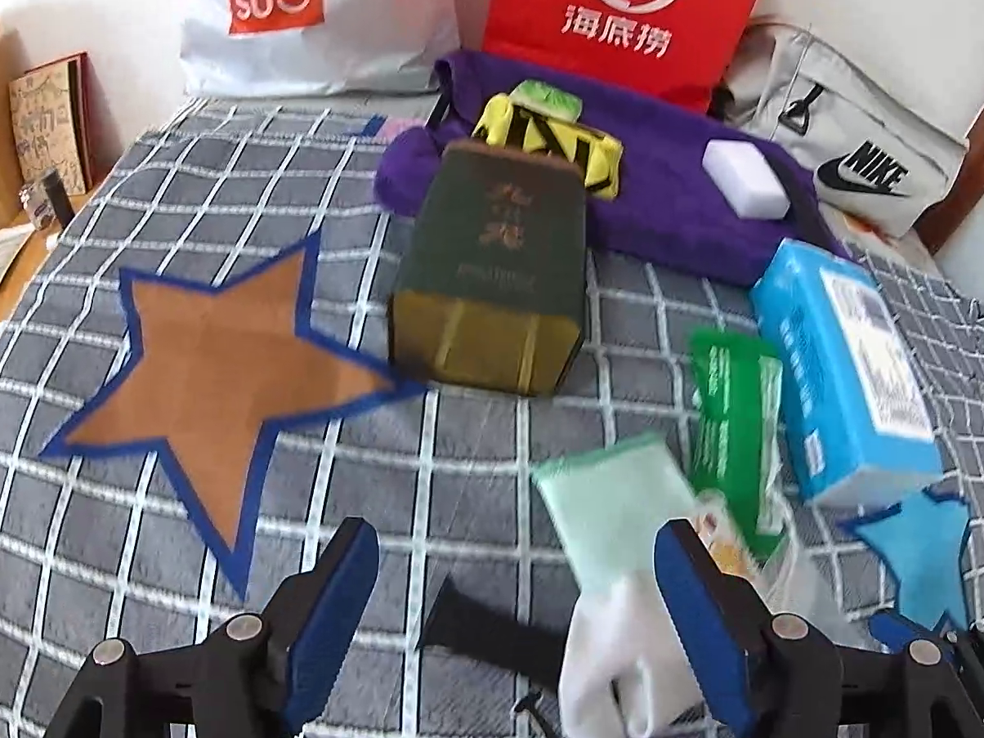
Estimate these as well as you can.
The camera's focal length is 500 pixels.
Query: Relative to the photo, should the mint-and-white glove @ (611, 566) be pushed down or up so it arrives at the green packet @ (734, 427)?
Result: up
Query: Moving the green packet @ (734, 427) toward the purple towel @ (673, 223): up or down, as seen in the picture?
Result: up
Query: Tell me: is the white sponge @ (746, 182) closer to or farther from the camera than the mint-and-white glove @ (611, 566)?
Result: farther
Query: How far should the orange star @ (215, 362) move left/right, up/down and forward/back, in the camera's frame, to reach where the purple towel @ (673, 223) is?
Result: 24.5 centimeters right; 9.1 centimeters up; 7.6 centimeters forward
